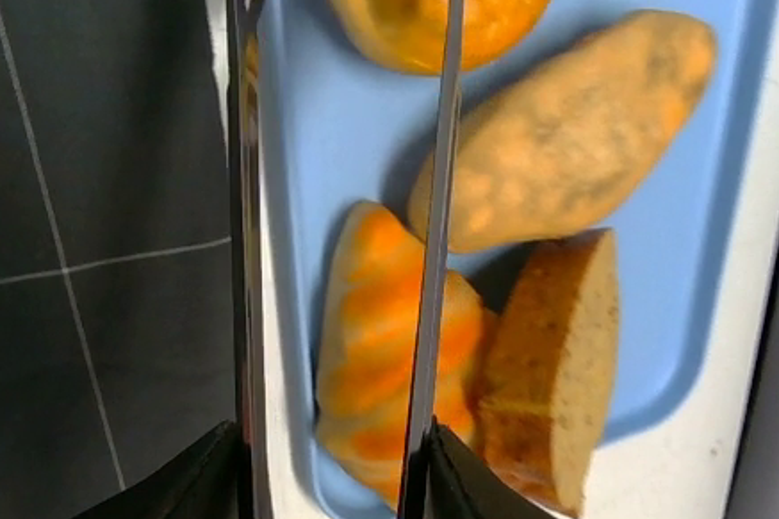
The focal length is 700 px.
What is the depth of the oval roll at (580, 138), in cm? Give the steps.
Actual size ≈ 5.8 cm
Opposite edges: (535, 69), (623, 204)
Size in the image = √((623 - 535)² + (204 - 69)²) = 161 px
Distance from the camera = focal length × actual size / size in the image = 700 × 5.8 / 161 = 25.2 cm
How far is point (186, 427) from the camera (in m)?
0.247
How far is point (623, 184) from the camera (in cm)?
24.8
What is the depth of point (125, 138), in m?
0.205
